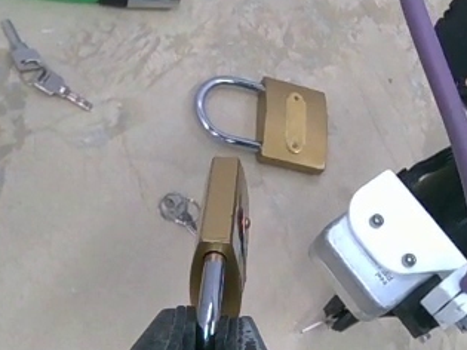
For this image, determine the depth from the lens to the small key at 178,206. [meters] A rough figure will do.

0.42 m.

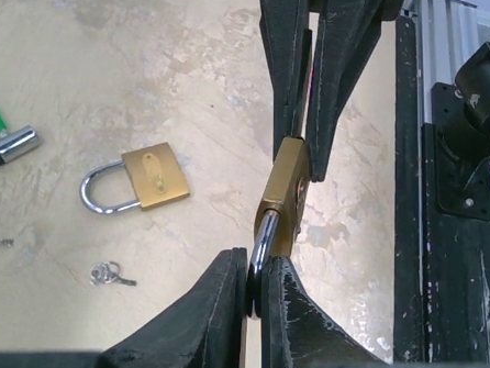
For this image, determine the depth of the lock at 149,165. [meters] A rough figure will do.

0.49 m.

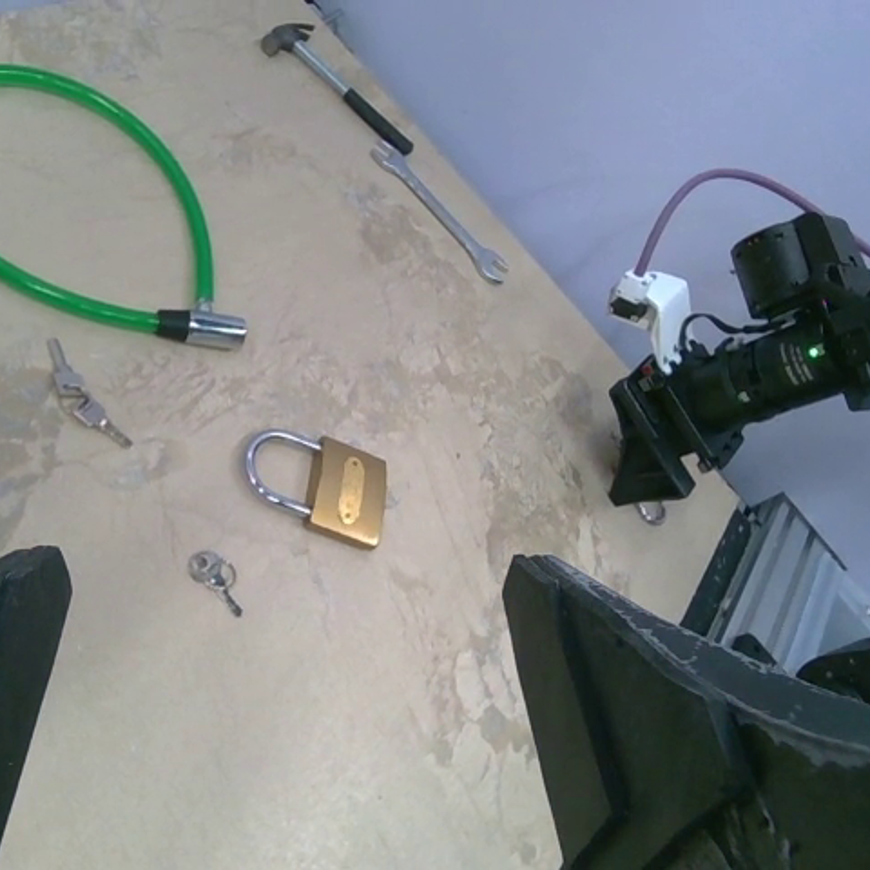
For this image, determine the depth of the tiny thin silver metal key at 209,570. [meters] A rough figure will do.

0.46 m.

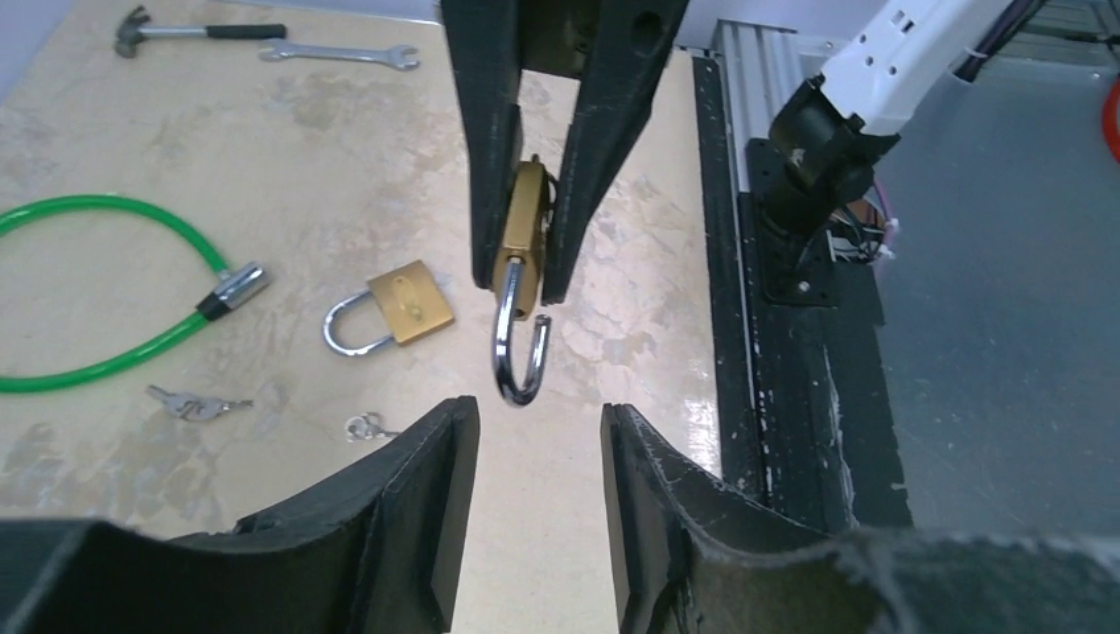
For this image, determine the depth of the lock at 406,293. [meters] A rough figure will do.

0.48 m.

